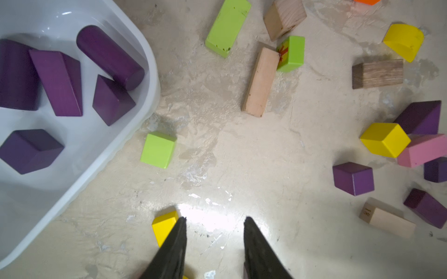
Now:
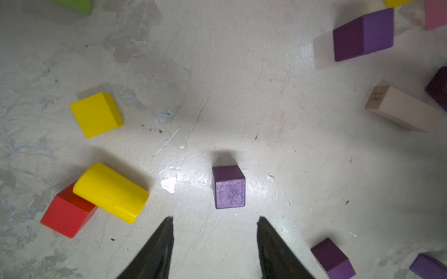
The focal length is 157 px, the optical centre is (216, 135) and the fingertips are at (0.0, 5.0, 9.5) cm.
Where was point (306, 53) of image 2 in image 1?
[314, 181]
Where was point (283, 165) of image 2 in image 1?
[298, 260]
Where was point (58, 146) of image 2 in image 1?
[133, 247]
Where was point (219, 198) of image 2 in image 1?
out of view
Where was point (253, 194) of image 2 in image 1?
out of view
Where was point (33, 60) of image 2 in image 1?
[128, 189]
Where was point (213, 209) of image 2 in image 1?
out of view
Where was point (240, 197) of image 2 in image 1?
out of view
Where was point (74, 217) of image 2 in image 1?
out of view
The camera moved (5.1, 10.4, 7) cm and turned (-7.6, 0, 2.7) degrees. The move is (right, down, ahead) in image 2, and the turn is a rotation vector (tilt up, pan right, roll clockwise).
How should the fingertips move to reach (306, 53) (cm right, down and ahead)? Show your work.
Match in image 1: (314, 181)
Lens distortion: small, but non-square pixels can throw off triangulation
Estimated depth ≈ 15.9 cm
Right of the camera ≈ 9.3 cm
Down from the camera ≈ -7.9 cm
From the fingertips = (right, down, depth) - fingertips = (9.3, -7.9, 15.9) - (0.0, 5.0, 9.5) = (9.3, -12.9, 6.4) cm
Would the fingertips close on that exact spot? no
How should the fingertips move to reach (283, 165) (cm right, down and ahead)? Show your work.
Match in image 1: (298, 260)
Lens distortion: small, but non-square pixels can throw off triangulation
Estimated depth ≈ 18.2 cm
Right of the camera ≈ 7.9 cm
Down from the camera ≈ 3.3 cm
From the fingertips = (right, down, depth) - fingertips = (7.9, 3.3, 18.2) - (0.0, 5.0, 9.5) = (7.9, -1.7, 8.7) cm
Would the fingertips close on that exact spot? no
